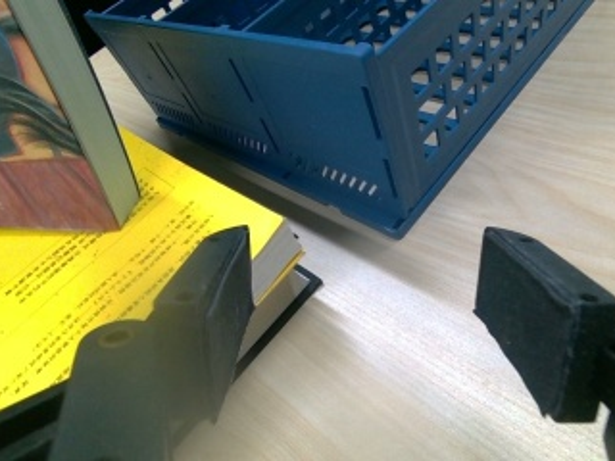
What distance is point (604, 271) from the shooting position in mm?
159

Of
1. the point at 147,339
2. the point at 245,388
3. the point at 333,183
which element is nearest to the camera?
the point at 147,339

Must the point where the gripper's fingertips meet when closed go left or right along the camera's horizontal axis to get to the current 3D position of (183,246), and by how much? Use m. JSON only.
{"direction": "left", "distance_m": 0.063}

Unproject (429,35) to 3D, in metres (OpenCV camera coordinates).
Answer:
(0.047, -0.074, 0.156)

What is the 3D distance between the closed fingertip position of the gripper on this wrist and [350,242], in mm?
100

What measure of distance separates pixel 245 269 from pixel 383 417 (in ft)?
0.317

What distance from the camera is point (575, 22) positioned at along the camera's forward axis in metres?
0.255

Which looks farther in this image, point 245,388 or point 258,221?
point 245,388

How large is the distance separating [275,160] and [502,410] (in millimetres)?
175

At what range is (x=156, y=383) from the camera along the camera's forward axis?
2.23 inches

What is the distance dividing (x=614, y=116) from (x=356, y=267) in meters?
0.152

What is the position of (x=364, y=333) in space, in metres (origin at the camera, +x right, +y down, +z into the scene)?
(0.025, 0.044, 0.179)

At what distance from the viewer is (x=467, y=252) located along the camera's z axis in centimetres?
18.5

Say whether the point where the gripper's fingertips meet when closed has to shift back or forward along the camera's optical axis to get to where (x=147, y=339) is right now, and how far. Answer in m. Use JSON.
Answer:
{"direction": "back", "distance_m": 0.046}

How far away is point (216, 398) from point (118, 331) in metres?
0.021

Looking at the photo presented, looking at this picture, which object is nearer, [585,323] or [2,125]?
[585,323]

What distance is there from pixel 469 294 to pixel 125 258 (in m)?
0.144

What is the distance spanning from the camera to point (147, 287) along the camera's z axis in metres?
0.159

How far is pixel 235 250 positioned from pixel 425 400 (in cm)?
10.5

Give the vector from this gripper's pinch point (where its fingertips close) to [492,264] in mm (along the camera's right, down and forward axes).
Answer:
(29, 2, -16)

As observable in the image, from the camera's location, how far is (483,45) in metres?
0.192

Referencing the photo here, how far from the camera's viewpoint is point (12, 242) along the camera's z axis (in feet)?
0.699

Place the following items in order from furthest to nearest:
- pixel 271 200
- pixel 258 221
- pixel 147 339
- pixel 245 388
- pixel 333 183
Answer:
pixel 271 200 → pixel 333 183 → pixel 245 388 → pixel 258 221 → pixel 147 339

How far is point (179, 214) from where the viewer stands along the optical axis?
0.180 m

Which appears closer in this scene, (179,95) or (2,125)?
(2,125)

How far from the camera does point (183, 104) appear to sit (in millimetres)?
291

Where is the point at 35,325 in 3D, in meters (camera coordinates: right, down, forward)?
(-0.107, 0.037, 0.169)
